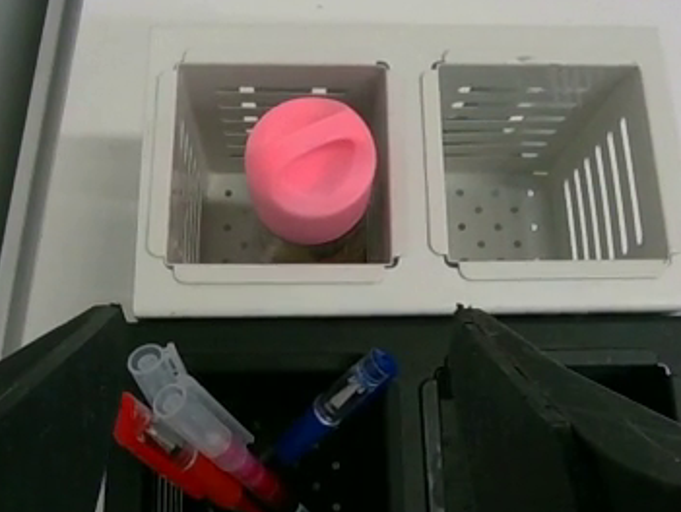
In this picture, how far from the camera is the surface at column 573, row 410?
9.3 centimeters

What's the straight distance from the surface at column 387, row 222 over to the surface at column 365, row 315?
3.4 centimeters

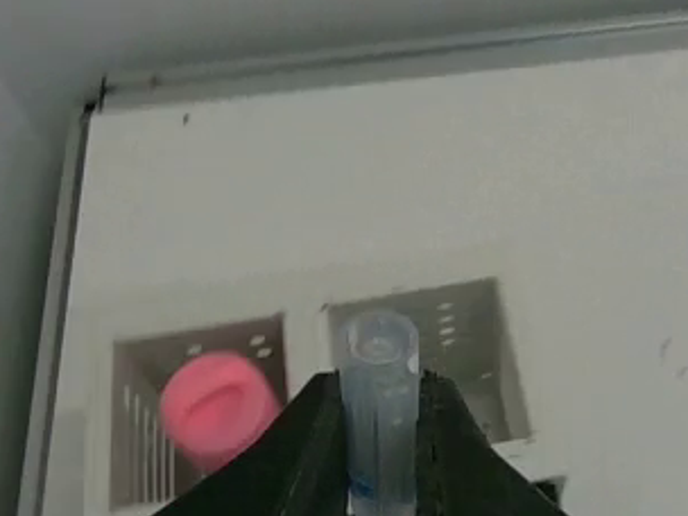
In this picture, how far from the camera is the surface at column 39, row 290?
72.6 centimeters

What's the straight distance from the surface at column 39, row 290 over to the surface at column 403, row 145?
33.1 centimeters

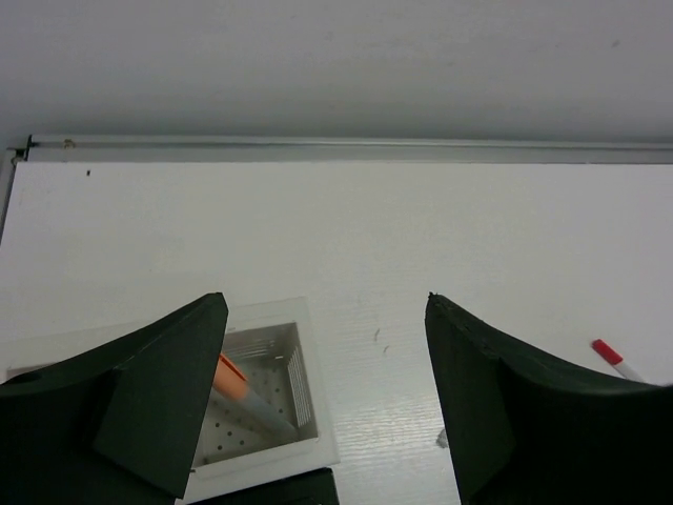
In this picture, how far from the camera is the surface at column 283, row 59?
44.8 centimeters

What's the straight distance from the surface at column 245, row 113 over to the surface at column 92, row 383?
47.8 centimeters

